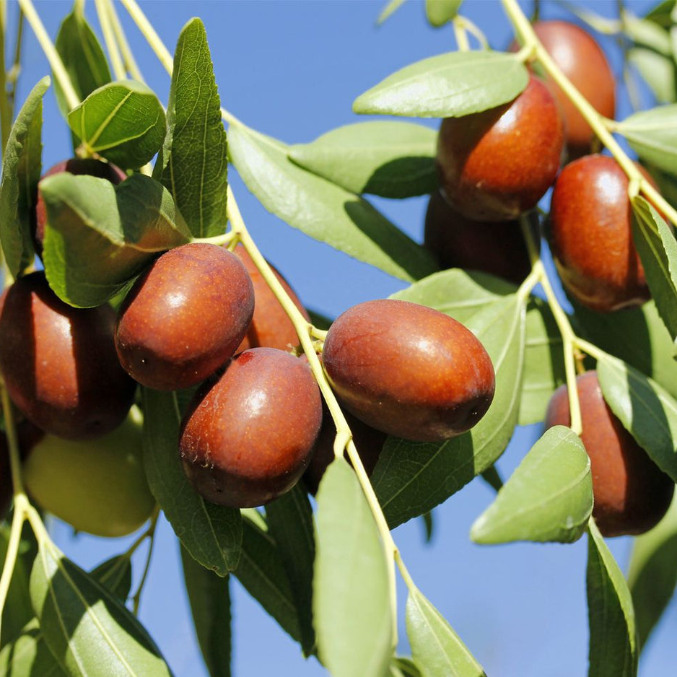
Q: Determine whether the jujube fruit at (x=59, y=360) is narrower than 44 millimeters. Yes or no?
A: Yes.
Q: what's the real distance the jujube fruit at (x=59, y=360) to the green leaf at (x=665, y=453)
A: Straight line: 94 millimeters.
